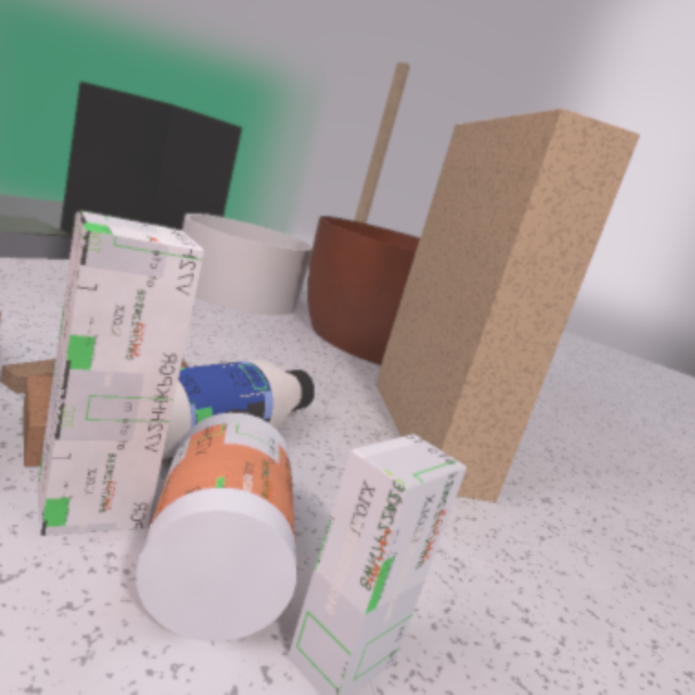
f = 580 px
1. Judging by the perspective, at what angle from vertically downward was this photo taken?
about 74°
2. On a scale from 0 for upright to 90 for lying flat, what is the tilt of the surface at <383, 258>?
about 1°
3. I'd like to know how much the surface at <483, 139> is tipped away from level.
about 90°
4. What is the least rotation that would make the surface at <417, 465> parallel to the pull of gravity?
about 90°
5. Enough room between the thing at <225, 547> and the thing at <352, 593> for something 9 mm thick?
no
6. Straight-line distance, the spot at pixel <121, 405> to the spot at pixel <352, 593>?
about 124 mm
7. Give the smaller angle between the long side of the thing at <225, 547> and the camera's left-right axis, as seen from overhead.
about 83°
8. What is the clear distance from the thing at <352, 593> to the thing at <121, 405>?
about 94 mm
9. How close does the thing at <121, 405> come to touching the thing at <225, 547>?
about 4 mm
